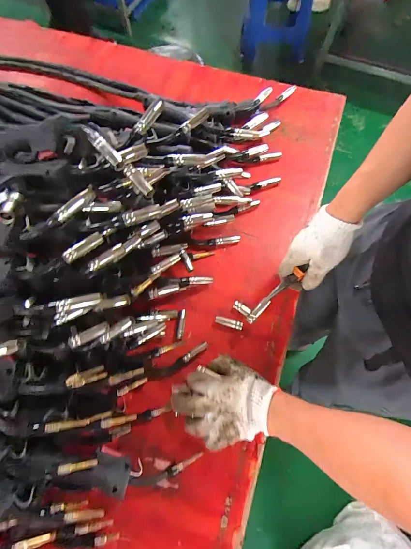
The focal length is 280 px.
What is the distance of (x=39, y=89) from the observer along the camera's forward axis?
2.372 ft

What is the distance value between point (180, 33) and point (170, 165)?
7.119ft

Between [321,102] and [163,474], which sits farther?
[321,102]

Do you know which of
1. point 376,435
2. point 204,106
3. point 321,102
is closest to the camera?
point 376,435

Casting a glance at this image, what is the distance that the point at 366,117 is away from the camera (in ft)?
5.297

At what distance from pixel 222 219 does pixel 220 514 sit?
500 millimetres

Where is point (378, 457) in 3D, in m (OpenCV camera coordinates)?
(0.170, 0.179, 0.276)

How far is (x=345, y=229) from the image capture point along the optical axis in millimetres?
403

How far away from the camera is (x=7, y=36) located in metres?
0.792

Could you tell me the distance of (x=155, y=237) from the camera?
458 mm

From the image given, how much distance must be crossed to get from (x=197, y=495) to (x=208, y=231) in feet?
1.575

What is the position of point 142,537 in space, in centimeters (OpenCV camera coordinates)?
(-9.8, 40.8, 43.7)

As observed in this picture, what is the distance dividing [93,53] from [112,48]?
0.179 ft

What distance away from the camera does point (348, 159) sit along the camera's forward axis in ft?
4.991

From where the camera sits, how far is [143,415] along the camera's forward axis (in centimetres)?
48.5

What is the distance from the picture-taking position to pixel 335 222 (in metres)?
0.410

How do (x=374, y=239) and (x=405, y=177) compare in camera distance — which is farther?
(x=374, y=239)

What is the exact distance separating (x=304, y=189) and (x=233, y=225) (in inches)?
7.52

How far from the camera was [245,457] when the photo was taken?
1.536 ft

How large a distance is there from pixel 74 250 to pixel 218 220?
0.935 ft

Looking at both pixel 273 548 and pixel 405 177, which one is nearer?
pixel 405 177

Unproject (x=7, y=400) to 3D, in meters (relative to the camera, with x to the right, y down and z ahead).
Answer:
(-0.263, 0.168, 0.375)

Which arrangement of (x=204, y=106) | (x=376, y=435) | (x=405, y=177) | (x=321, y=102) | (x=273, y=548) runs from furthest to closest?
(x=273, y=548), (x=321, y=102), (x=204, y=106), (x=405, y=177), (x=376, y=435)
